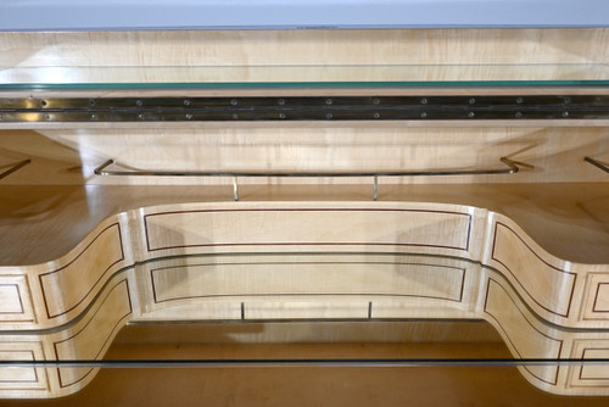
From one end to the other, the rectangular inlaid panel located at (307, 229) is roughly 43.9 cm.
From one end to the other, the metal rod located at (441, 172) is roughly 58.7 cm.
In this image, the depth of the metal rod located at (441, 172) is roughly 107.4 cm.
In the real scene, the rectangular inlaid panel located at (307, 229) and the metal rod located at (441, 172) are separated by 20.4 cm, point to point.
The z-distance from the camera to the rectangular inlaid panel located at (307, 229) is 105.3 cm.
